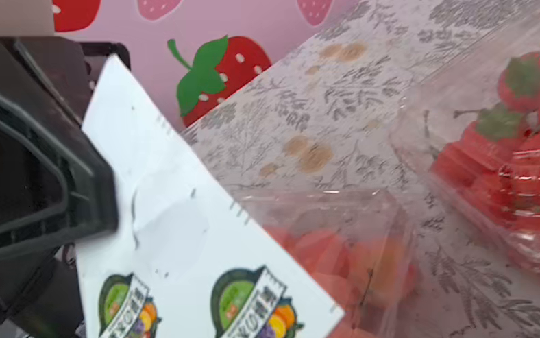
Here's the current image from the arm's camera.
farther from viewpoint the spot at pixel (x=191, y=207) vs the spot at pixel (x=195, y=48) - the spot at pixel (x=195, y=48)
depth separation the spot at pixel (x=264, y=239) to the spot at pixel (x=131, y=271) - 21 millimetres
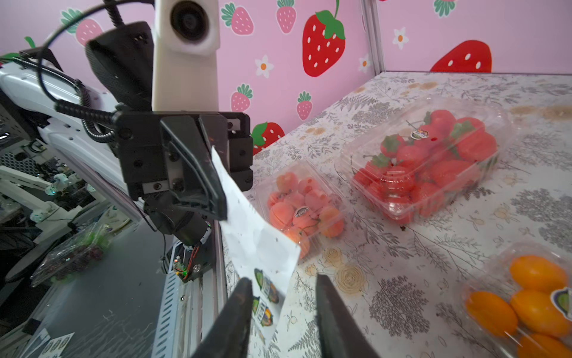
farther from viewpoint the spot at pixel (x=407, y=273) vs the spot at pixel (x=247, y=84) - the spot at pixel (x=247, y=84)
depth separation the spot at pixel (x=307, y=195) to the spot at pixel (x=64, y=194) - 679 millimetres
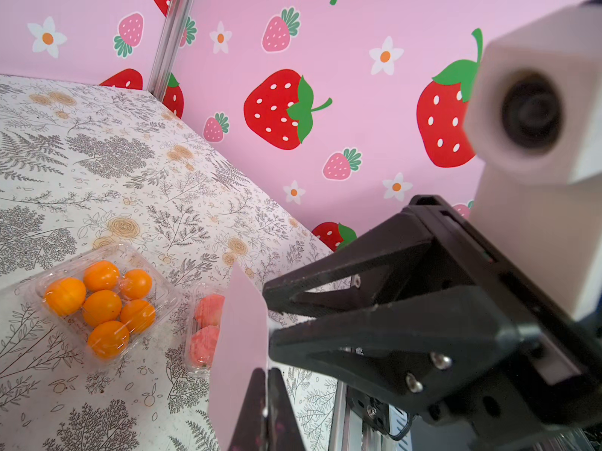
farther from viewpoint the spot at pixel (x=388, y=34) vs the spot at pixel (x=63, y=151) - the spot at pixel (x=388, y=34)
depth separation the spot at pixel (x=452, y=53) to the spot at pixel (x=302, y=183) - 160 millimetres
